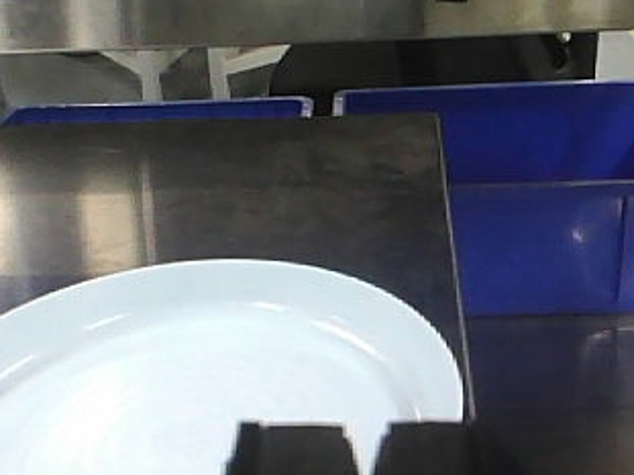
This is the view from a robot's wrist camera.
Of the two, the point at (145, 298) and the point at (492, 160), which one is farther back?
point at (492, 160)

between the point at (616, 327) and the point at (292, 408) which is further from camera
point at (616, 327)

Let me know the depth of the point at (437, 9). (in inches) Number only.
21.3

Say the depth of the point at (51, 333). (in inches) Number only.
15.0

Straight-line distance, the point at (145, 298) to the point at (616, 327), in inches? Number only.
25.9

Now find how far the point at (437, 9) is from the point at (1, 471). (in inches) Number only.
13.0

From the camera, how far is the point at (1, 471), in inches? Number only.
13.5

